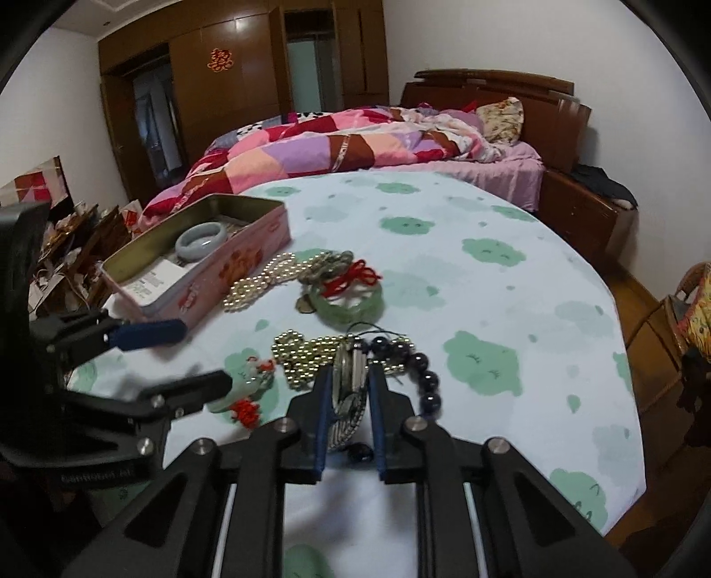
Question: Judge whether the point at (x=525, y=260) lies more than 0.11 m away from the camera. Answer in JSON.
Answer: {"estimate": true}

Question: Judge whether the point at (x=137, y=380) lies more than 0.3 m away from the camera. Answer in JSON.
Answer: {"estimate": false}

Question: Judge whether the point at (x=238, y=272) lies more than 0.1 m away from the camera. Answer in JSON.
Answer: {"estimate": true}

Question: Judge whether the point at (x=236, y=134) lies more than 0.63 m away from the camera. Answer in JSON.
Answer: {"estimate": true}

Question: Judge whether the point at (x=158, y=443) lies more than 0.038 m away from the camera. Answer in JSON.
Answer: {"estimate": true}

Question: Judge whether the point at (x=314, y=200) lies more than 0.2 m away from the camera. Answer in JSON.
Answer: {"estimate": true}

